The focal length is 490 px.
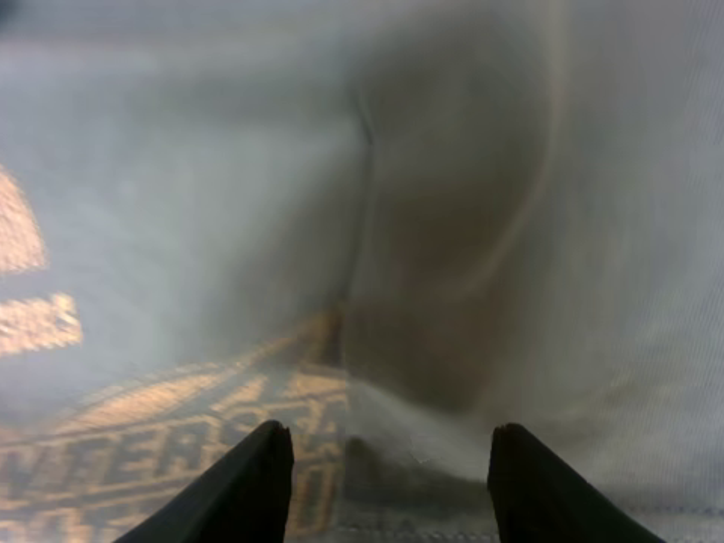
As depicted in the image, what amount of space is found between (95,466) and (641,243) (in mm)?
137

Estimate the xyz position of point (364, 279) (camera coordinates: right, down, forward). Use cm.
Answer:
(0.1, 0.2, 11.2)

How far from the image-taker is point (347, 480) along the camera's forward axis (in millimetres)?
120

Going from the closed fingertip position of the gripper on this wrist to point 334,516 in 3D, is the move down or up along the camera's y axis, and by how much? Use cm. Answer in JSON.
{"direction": "down", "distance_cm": 2.7}

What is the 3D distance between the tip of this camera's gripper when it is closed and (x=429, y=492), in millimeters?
32

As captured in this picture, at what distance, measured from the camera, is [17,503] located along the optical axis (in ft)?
0.394

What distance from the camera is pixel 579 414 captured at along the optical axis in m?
0.110

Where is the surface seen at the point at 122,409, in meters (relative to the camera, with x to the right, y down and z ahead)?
(-0.059, 0.034, 0.124)

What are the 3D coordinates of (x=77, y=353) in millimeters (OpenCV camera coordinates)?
(-70, 20, 124)

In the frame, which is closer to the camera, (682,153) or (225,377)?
(682,153)

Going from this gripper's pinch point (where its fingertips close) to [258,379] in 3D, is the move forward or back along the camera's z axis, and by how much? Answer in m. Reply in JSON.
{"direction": "forward", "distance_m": 0.024}

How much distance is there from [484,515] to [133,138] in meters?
0.121

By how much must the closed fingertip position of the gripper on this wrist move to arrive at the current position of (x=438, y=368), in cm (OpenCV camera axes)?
(1.3, -1.2, 1.8)

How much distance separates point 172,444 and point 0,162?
3.08 inches

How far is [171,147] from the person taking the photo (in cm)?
11.3

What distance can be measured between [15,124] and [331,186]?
75 mm

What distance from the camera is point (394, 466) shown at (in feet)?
0.385

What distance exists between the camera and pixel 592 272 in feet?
0.343

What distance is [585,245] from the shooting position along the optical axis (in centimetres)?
10.4

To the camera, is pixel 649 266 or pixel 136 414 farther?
pixel 136 414

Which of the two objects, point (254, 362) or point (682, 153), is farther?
point (254, 362)

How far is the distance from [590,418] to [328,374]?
0.062 metres

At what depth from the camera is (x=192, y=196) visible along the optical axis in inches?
4.48

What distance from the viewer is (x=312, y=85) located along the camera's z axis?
106mm

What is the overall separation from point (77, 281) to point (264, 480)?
0.242 feet
